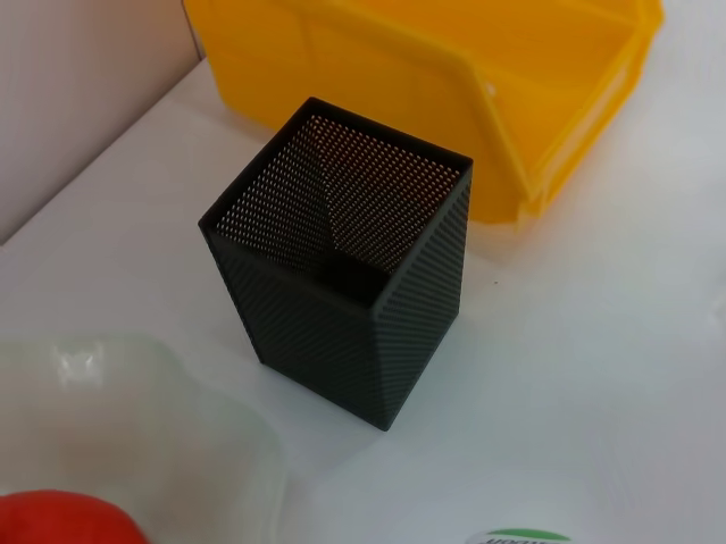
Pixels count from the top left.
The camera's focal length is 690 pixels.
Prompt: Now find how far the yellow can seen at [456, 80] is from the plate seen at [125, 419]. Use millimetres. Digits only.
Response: 206

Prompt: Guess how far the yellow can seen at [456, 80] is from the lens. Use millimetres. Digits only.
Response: 274

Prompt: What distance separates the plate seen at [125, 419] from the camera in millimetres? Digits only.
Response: 313

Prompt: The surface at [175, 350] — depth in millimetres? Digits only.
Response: 337

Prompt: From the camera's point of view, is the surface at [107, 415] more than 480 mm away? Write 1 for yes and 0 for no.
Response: 0

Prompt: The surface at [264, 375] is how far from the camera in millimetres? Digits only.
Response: 326

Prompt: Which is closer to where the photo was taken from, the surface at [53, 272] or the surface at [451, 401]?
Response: surface at [451, 401]

